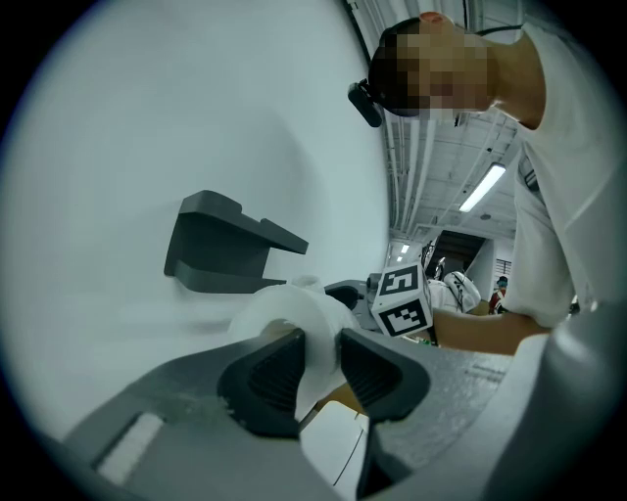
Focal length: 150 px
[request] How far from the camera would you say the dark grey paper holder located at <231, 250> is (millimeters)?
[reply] 217 millimeters.
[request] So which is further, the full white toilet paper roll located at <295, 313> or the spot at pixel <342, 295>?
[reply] The spot at pixel <342, 295>.
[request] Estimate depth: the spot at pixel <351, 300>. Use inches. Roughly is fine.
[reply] 11 inches.
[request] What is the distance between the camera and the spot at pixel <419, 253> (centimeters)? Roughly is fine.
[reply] 410 centimeters.
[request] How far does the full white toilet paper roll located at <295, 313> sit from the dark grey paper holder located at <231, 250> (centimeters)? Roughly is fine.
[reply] 17 centimeters.
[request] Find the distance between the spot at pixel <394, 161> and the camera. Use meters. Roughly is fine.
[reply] 1.45 meters.
